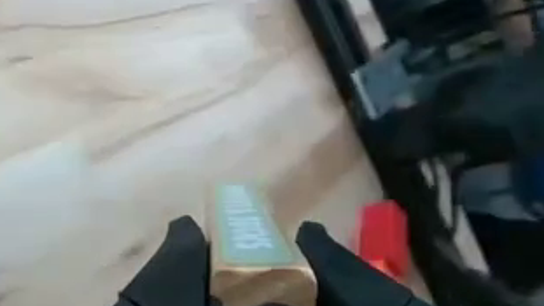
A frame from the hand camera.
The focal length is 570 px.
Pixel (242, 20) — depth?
~46.8 centimetres
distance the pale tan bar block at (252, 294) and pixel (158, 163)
~26.8 centimetres
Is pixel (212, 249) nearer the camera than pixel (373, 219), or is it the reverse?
pixel (212, 249)
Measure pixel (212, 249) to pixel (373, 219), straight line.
~44.2 centimetres
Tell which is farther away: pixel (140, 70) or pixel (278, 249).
pixel (140, 70)
